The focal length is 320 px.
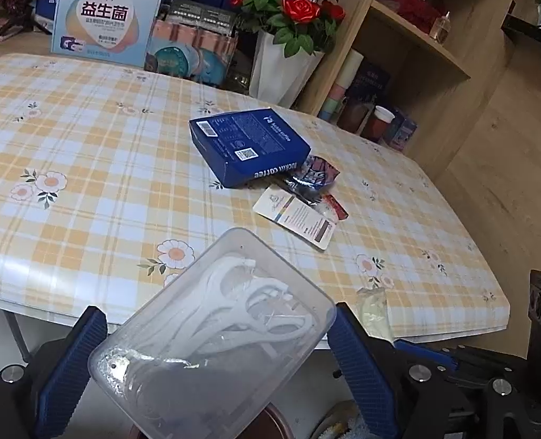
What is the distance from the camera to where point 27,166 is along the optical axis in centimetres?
30.3

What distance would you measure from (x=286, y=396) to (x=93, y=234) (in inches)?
26.72

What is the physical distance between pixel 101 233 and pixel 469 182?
3.312 ft

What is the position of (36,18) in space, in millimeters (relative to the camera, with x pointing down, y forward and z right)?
(-647, 668, -698)

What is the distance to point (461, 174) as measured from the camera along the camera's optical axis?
91.7 cm

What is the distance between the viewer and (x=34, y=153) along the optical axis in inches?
12.65

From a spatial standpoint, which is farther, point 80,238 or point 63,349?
point 80,238

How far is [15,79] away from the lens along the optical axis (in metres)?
0.424

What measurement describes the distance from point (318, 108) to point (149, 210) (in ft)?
1.923

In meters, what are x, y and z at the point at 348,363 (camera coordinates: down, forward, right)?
(0.045, 0.095, 0.026)

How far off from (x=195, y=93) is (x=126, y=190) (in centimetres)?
36.5

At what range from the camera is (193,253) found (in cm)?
32.7

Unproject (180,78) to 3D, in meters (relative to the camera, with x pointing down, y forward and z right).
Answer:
(-0.334, 0.687, -0.202)

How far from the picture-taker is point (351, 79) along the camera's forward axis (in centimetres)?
79.3

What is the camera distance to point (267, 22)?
2.060 feet

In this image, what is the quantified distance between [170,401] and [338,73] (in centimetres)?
83.7

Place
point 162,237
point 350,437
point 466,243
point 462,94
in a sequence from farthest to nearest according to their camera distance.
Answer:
point 462,94, point 466,243, point 350,437, point 162,237

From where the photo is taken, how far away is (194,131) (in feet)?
1.451

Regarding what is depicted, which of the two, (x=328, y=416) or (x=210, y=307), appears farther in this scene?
(x=328, y=416)

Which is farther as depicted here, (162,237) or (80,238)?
(162,237)

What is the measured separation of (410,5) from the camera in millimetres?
777

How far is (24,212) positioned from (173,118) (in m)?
0.316

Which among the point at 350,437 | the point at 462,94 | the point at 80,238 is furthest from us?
the point at 462,94
